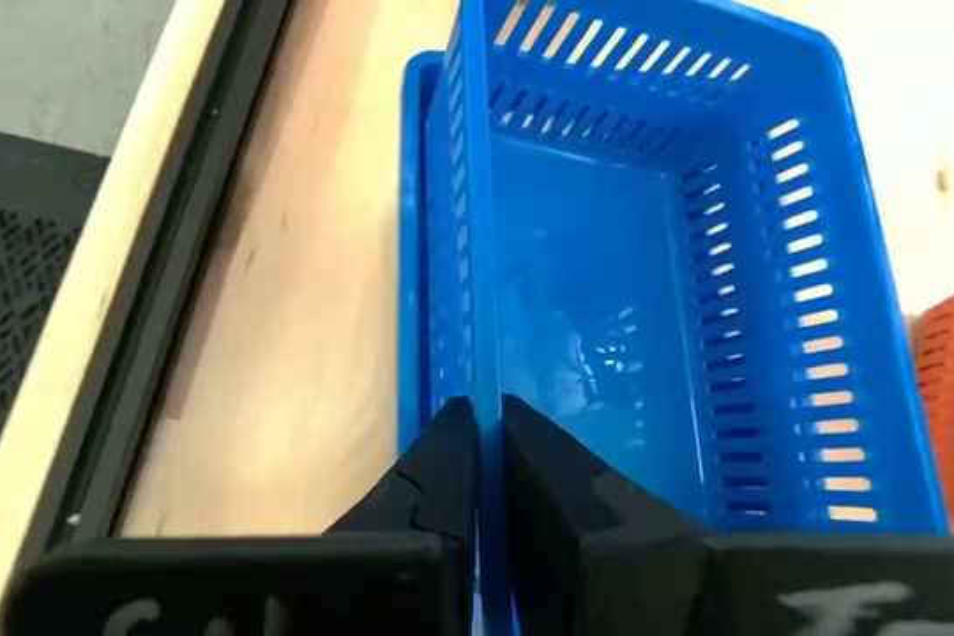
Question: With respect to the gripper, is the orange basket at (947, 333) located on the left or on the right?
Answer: Right.

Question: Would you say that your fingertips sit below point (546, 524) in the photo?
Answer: No.

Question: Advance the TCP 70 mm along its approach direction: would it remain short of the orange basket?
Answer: Yes.

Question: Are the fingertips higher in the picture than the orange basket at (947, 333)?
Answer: No.

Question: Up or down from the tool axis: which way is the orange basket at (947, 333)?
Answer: Down.

